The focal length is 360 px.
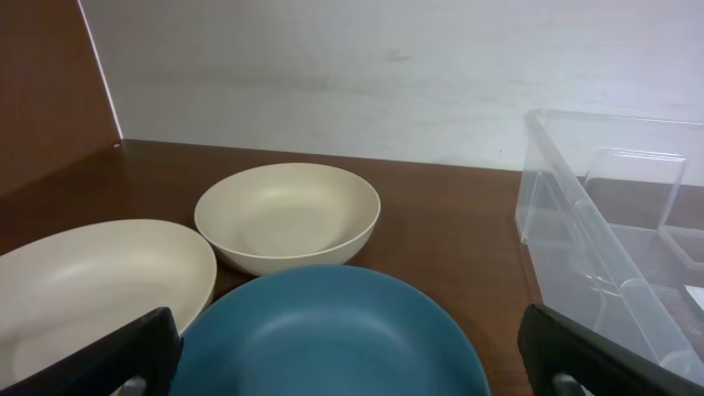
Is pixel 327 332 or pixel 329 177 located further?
pixel 329 177

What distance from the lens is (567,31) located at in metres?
0.495

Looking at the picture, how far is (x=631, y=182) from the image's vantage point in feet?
1.423

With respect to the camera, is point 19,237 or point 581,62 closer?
point 19,237

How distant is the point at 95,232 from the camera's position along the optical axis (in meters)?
0.343

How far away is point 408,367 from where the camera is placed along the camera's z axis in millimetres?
263

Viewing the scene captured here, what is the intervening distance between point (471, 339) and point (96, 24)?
2.407ft

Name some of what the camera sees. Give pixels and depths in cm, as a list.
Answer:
- plate [331, 331]: 29.2 cm

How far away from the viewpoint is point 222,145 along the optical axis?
66.9 cm

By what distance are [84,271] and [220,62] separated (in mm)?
393

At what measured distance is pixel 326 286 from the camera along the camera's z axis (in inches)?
11.82

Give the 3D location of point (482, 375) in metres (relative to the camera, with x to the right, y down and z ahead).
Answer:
(0.079, 0.108, 0.218)

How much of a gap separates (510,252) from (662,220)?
216mm

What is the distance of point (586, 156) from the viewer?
42.8 cm

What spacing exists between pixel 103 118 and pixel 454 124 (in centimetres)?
63.0

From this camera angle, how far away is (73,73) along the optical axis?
58.1 centimetres

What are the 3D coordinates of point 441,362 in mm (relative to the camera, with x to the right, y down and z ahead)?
(62, 115, 250)

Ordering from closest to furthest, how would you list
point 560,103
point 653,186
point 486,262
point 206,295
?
point 206,295 → point 486,262 → point 653,186 → point 560,103
